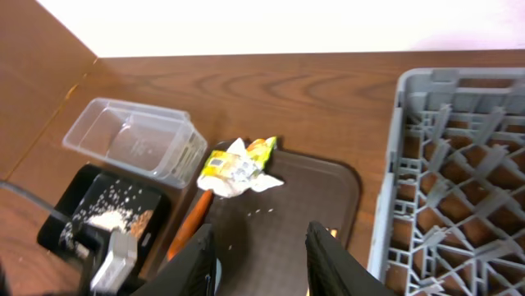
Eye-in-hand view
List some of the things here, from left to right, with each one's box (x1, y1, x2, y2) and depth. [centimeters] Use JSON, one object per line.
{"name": "black tray", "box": [37, 164, 170, 274], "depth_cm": 62.7}
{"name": "clear plastic container", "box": [62, 98, 207, 188], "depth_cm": 61.1}
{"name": "orange carrot", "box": [167, 190, 213, 261], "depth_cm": 46.3}
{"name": "yellow and white wrapper", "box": [197, 136, 284, 198], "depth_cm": 46.9}
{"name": "black tray", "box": [205, 150, 360, 296], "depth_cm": 42.9}
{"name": "gray plastic dish rack", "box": [368, 68, 525, 295], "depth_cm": 35.4}

